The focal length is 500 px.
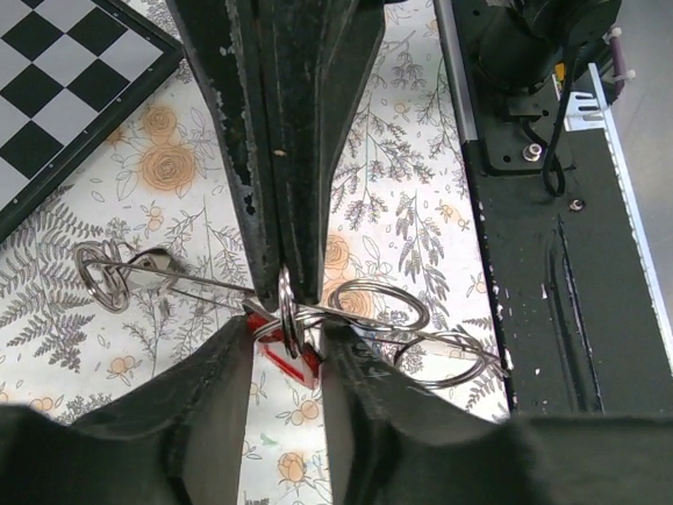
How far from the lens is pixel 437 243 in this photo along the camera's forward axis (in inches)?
15.39

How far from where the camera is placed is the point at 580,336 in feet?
1.254

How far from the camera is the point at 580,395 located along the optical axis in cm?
36.8

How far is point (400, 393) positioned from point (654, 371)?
0.370 m

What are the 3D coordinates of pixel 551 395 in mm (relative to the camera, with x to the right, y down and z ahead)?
(152, 101, 366)

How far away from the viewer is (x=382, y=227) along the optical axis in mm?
389

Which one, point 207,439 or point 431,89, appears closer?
point 207,439

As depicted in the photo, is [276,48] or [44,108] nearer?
[276,48]

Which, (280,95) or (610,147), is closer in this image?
(280,95)

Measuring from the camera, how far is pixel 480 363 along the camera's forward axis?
36.2 cm

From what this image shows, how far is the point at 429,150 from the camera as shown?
0.415 metres

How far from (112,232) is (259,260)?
0.309 metres

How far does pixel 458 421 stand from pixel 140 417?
0.047 metres

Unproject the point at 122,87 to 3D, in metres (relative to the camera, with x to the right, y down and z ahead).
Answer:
(-0.165, -0.127, 0.373)

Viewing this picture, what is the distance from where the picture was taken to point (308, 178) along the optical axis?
0.275 ft

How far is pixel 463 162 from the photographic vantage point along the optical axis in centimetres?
41.7

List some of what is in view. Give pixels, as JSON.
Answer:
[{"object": "red tag", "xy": [283, 354]}, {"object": "thin metal ring", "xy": [288, 315]}]

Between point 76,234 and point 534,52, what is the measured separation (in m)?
0.366
